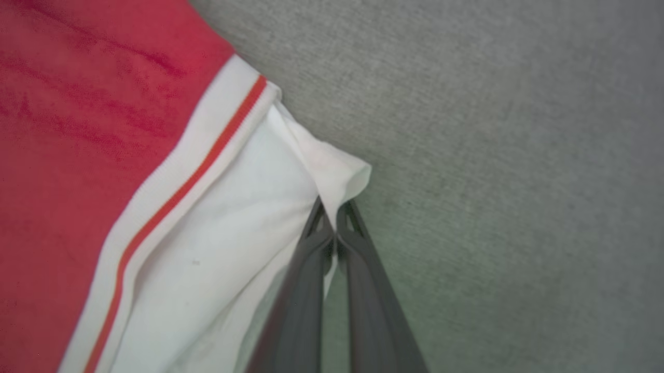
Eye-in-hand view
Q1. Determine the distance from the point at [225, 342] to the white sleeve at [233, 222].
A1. 1.8 inches.

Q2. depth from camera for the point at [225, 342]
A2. 3.6 inches.

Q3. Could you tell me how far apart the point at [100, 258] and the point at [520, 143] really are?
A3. 6.7 inches.

